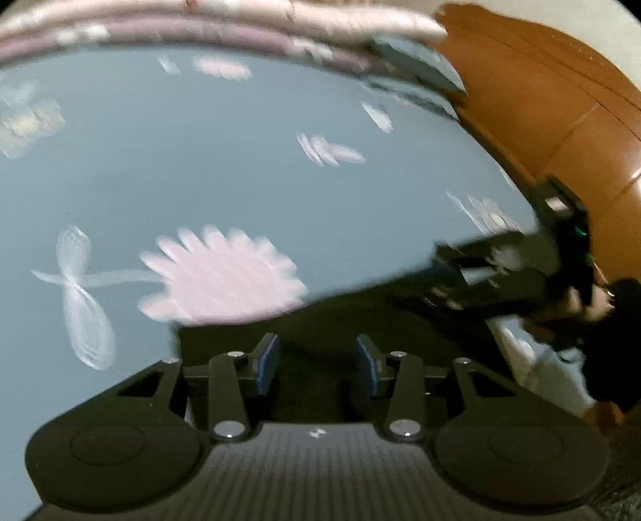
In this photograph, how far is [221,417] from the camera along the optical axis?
2.45 inches

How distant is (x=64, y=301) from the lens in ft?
0.58

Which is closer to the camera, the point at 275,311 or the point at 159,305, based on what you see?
the point at 159,305

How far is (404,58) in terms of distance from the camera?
0.83m

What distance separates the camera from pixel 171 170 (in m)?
0.30

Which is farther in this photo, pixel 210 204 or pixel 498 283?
pixel 210 204

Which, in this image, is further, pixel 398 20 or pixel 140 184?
pixel 398 20

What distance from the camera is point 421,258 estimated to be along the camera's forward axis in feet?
1.15

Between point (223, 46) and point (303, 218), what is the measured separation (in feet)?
2.40

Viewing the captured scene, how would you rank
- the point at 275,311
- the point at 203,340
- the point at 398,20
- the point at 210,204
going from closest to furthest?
1. the point at 203,340
2. the point at 275,311
3. the point at 210,204
4. the point at 398,20

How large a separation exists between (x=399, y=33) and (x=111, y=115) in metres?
0.91

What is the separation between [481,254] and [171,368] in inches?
10.76

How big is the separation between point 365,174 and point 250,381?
383 mm

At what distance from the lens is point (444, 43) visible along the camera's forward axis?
1068mm

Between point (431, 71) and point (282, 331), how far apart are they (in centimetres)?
112.5

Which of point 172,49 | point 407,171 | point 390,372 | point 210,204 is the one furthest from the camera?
point 172,49

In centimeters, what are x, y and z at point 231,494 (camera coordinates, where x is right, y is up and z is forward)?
(-1.5, -3.8, 3.8)

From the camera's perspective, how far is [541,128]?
2.267 ft

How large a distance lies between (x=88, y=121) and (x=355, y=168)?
43.0 cm

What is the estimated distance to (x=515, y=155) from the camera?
80.1 centimetres

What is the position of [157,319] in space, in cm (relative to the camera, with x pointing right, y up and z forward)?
(-12.5, -4.1, 20.5)

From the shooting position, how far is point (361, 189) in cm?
39.5

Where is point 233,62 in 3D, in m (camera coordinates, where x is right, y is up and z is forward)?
(-0.205, 0.501, 0.575)
